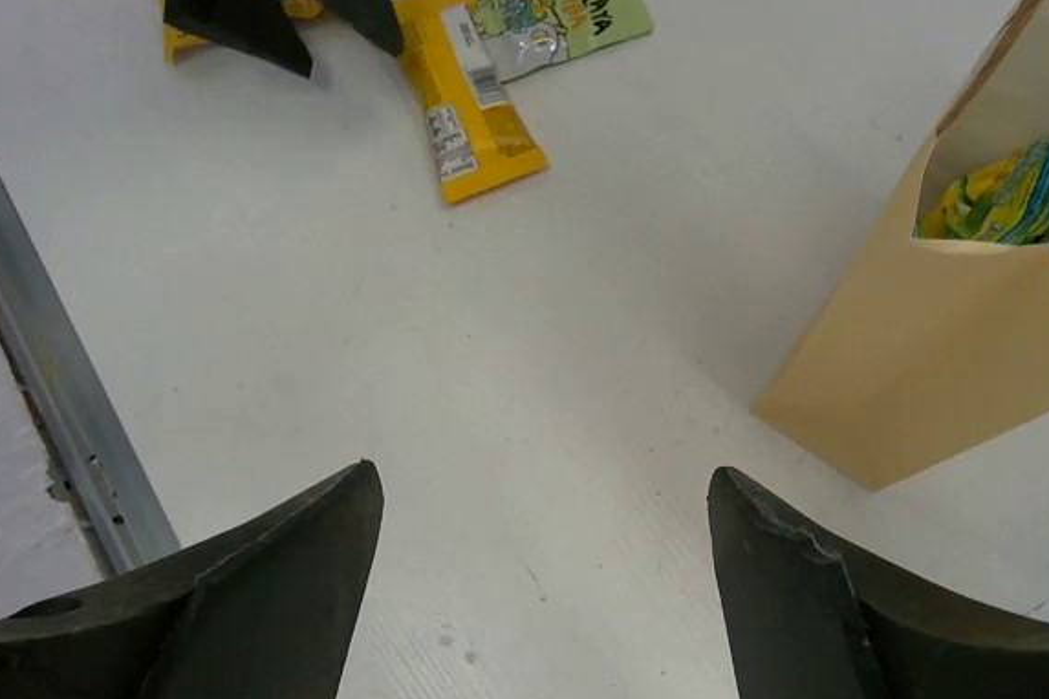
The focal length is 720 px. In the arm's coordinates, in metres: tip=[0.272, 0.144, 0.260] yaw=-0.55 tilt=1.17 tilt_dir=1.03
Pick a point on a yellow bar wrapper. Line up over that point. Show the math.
Yellow bar wrapper: pixel (482, 141)
Where the gripper would land: (569, 560)
Gap right in the image ≈ -0.054 m
Gap up in the image ≈ 0.244 m
Image right, in the arm's axes = (cos(yaw), sin(yaw)) = (cos(-0.55), sin(-0.55)) = (0.853, -0.523)
Image up, in the arm's axes = (-sin(yaw), cos(yaw)) = (0.523, 0.853)
Move = gap right * image right + gap up * image up = -0.054 * (0.853, -0.523) + 0.244 * (0.523, 0.853) = (0.082, 0.236) m
Goal = tip + move = (0.272, 0.144) + (0.082, 0.236) = (0.354, 0.380) m
Distance to move = sqrt(0.082^2 + 0.236^2) = 0.250 m
Lined up before moving (within 0.02 m)? 0.250 >= 0.02, so no
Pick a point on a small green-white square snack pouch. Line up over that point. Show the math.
Small green-white square snack pouch: pixel (546, 10)
Where the gripper would land: (569, 560)
Gap right in the image ≈ -0.018 m
Gap up in the image ≈ 0.345 m
Image right, in the arm's axes = (cos(yaw), sin(yaw)) = (cos(-0.55), sin(-0.55)) = (0.853, -0.523)
Image up, in the arm's axes = (-sin(yaw), cos(yaw)) = (0.523, 0.853)
Move = gap right * image right + gap up * image up = -0.018 * (0.853, -0.523) + 0.345 * (0.523, 0.853) = (0.165, 0.304) m
Goal = tip + move = (0.272, 0.144) + (0.165, 0.304) = (0.437, 0.448) m
Distance to move = sqrt(0.165^2 + 0.304^2) = 0.346 m
Lined up before moving (within 0.02 m)? 0.346 >= 0.02, so no
